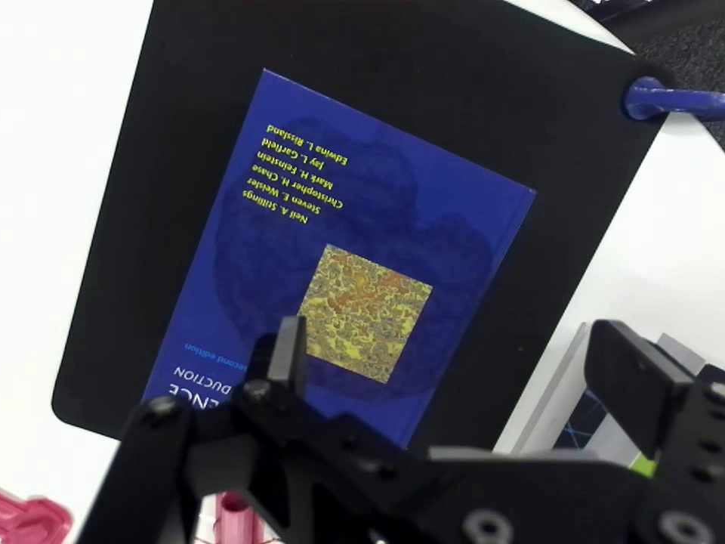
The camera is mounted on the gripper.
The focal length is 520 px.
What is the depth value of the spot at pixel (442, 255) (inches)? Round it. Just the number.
13
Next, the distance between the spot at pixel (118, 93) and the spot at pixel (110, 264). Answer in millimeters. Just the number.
131
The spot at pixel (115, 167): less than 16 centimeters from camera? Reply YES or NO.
NO
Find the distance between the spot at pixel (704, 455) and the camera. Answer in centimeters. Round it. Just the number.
9
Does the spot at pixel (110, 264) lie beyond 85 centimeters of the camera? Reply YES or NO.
NO
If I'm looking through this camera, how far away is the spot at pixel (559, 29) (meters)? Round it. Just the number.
0.37
